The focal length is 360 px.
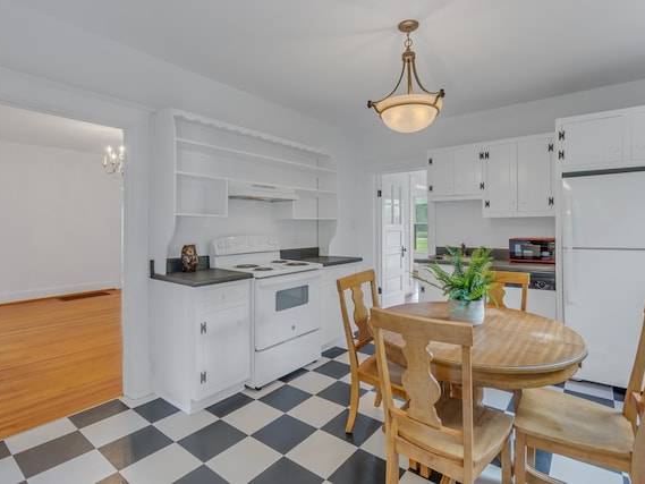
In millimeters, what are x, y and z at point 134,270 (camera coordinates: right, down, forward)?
(-1379, 209, 2685)

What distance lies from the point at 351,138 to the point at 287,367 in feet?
10.2

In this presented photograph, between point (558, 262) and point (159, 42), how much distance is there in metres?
3.48

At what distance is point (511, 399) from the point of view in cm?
257

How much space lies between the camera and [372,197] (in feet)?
15.6

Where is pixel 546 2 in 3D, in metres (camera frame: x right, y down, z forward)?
(1.28, -1.36, 1.98)

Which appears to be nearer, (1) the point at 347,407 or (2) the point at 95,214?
(1) the point at 347,407

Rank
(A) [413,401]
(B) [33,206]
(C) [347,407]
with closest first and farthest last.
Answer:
(A) [413,401] → (C) [347,407] → (B) [33,206]

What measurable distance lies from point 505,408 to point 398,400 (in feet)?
2.41

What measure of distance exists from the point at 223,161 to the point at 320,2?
163 cm

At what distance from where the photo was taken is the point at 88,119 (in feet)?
8.10

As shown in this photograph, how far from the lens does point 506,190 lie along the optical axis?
347 cm

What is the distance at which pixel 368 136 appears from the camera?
4.73 metres

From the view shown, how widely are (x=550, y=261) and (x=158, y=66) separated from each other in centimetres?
371

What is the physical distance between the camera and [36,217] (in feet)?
19.4

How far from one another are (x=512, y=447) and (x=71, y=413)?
9.40ft

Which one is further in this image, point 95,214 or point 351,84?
point 95,214

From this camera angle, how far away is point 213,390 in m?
2.56

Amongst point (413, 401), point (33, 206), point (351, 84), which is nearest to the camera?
point (413, 401)

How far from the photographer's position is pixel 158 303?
2.73m

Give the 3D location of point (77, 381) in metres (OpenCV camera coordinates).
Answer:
(-1.99, 1.14, 2.99)

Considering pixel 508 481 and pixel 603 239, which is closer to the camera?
pixel 508 481

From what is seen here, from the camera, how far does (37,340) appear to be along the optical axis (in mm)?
4004
